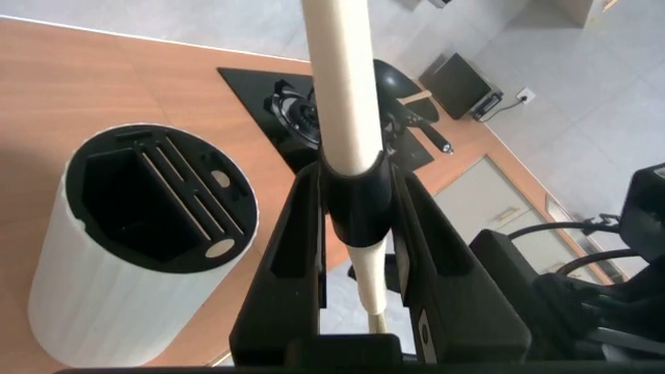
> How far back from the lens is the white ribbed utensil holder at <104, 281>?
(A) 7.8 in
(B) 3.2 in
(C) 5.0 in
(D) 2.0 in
(A)
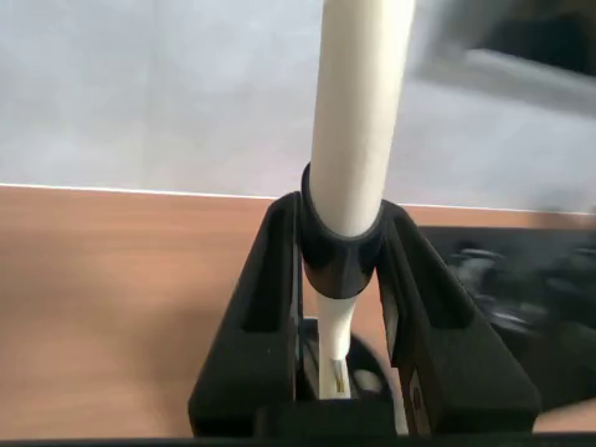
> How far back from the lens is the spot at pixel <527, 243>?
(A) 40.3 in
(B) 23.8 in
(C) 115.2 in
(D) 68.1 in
(A)
